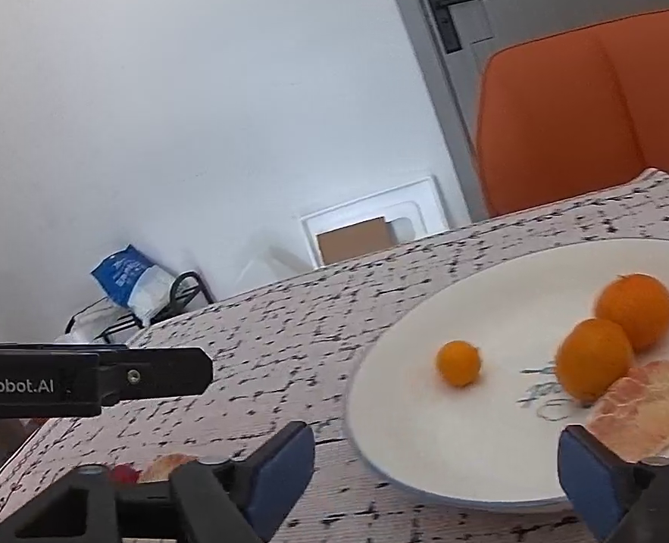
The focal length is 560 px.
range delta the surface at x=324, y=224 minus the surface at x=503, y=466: 166 centimetres
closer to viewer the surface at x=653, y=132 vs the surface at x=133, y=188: The surface at x=653, y=132
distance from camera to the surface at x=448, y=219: 178 centimetres
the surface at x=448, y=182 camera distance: 174 centimetres
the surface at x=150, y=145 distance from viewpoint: 196 centimetres
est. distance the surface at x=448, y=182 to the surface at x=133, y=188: 116 centimetres
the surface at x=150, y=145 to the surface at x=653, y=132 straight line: 171 centimetres
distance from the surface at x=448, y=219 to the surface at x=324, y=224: 41 centimetres
